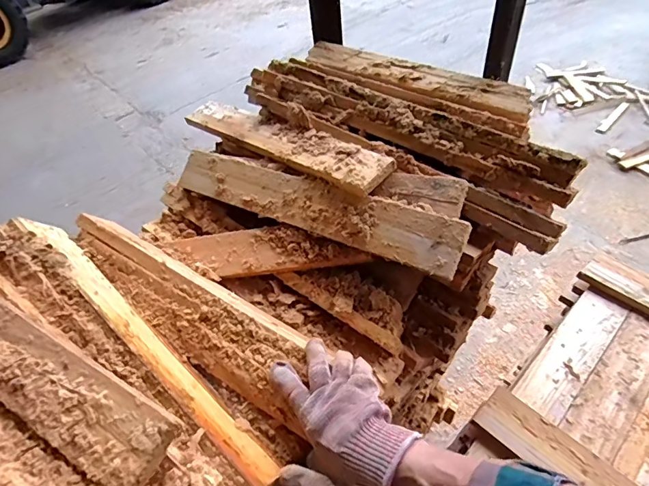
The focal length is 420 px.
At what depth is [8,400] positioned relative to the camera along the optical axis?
40.8cm

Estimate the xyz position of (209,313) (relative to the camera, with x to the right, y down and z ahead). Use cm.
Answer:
(-14.8, 9.1, 54.0)

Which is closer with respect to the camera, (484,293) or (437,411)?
(484,293)

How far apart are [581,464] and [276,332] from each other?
0.438m

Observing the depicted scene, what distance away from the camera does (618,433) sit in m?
0.594

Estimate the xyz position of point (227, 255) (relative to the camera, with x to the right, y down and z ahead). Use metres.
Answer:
(-0.149, 0.019, 0.646)

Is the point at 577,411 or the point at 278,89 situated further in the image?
the point at 278,89

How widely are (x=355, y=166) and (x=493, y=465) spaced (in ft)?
1.307

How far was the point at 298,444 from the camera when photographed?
471mm

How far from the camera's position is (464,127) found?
1.953 feet

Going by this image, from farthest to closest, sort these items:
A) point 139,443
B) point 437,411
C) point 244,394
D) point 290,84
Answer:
point 437,411 > point 290,84 > point 244,394 > point 139,443

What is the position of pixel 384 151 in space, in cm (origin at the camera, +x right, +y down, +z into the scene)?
(8.8, -13.6, 62.1)

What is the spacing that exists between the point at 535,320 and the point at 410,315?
6.272 feet

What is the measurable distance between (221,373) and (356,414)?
0.184 metres

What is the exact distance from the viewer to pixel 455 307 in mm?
619

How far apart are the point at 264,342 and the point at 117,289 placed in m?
0.227

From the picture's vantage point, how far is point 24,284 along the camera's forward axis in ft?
1.705

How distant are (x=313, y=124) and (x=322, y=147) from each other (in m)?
0.060

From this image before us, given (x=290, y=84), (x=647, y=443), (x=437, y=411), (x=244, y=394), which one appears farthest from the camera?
(x=437, y=411)

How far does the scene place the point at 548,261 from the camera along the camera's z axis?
8.201ft

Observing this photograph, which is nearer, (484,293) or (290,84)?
(484,293)

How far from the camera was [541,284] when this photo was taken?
94.53 inches

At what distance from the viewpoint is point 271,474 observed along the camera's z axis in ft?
1.376
